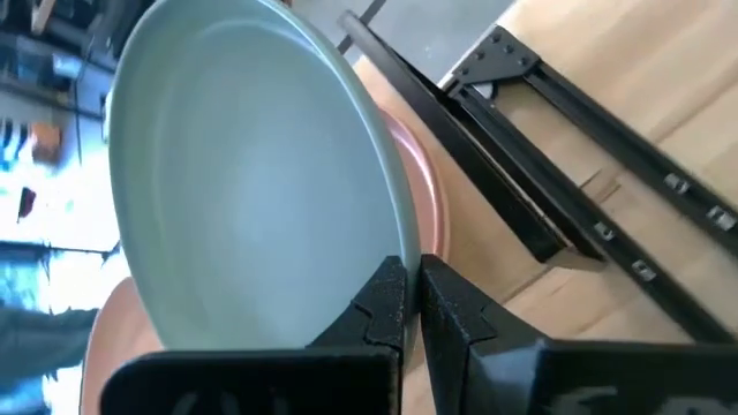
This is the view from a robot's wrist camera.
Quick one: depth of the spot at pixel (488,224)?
19.9 centimetres
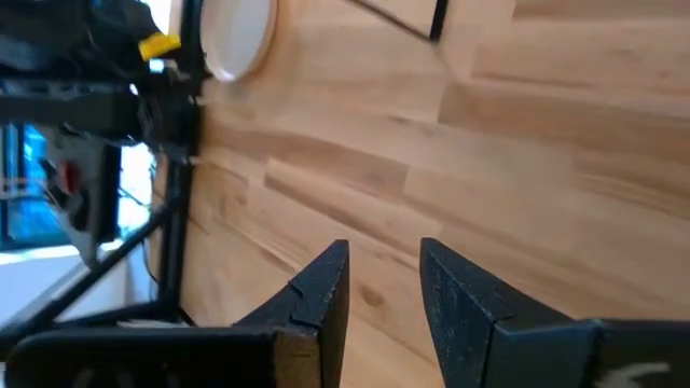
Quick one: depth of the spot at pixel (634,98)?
23.6 centimetres
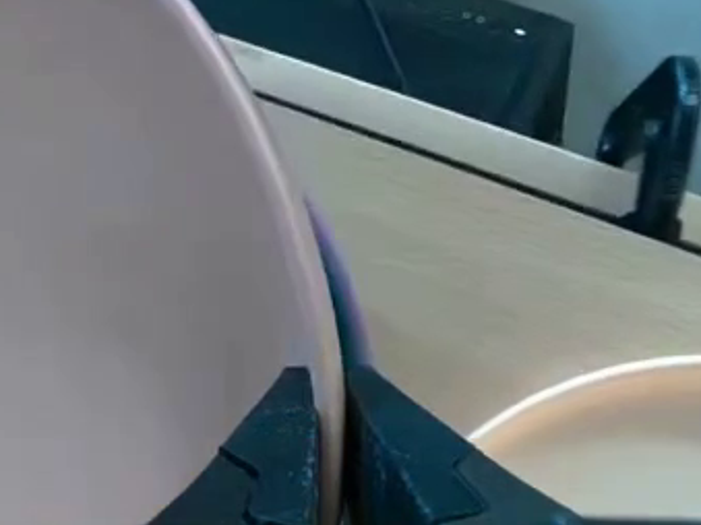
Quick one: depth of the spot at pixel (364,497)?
8.3 centimetres
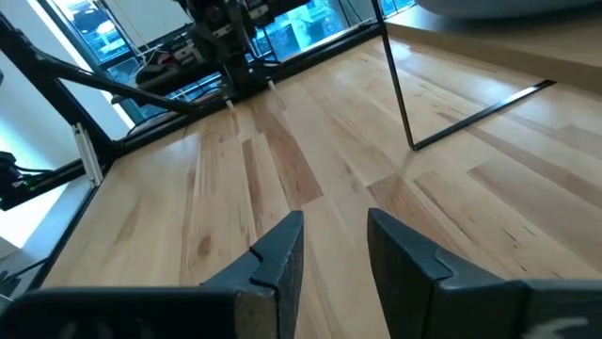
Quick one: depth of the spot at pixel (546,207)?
24.5 centimetres
